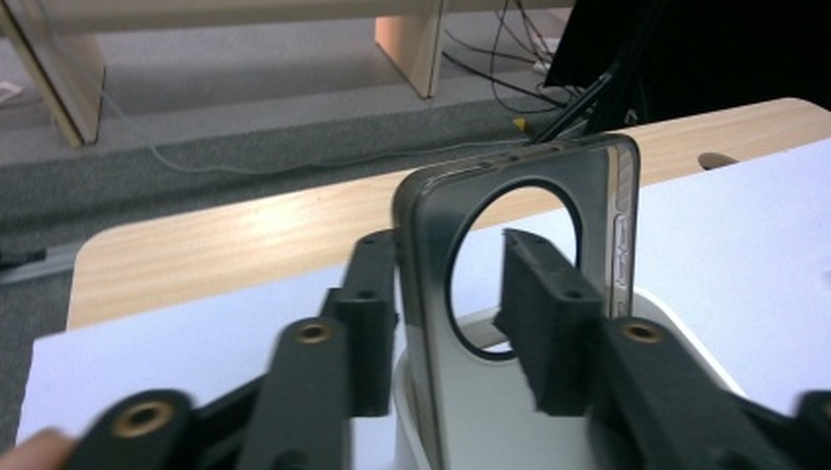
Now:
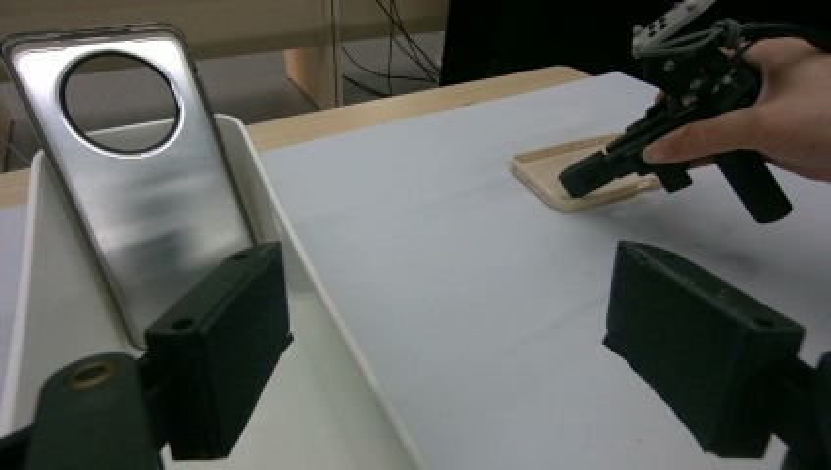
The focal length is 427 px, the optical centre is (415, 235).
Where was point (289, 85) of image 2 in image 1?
[376, 51]
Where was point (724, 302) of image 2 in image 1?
on the gripper
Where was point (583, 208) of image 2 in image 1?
out of view
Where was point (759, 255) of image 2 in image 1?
out of view
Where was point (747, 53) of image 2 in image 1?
out of view
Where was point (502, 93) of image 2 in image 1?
[740, 138]
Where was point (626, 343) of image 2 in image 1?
on the gripper
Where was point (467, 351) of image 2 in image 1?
out of view
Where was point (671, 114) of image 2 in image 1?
out of view
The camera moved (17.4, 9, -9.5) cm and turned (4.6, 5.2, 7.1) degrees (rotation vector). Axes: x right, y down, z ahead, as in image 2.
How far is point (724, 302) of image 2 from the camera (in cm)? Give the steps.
In image 1: it moves with the camera, so can't triangulate
Estimated depth ≈ 7.0 cm
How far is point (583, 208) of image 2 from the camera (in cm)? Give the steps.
In image 1: out of view, so can't triangulate
Estimated depth ≈ 36.5 cm
